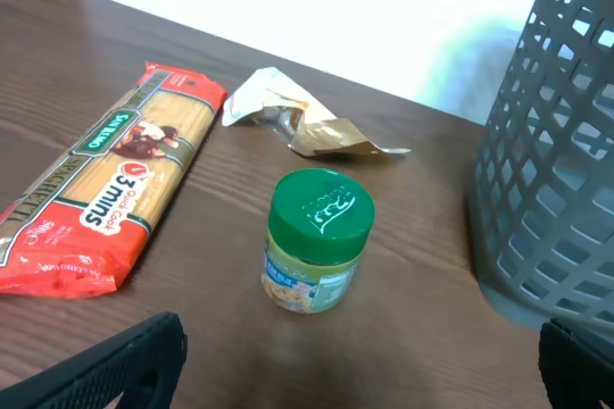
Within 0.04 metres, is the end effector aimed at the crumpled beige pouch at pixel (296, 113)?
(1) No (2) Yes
1
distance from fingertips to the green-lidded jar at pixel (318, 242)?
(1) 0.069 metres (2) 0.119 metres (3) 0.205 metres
2
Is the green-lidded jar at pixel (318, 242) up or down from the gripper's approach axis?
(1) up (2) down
2
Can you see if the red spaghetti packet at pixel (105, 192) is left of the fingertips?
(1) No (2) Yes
2
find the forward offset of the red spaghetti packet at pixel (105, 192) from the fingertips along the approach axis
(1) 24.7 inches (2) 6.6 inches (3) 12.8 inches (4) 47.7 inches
2
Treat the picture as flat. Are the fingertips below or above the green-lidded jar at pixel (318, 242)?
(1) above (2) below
2
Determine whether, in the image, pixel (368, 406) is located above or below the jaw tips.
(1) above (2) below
2
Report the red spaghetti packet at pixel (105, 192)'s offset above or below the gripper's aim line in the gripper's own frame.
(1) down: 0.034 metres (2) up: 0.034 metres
1
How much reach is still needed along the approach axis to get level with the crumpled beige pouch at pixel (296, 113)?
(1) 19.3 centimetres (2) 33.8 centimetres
2
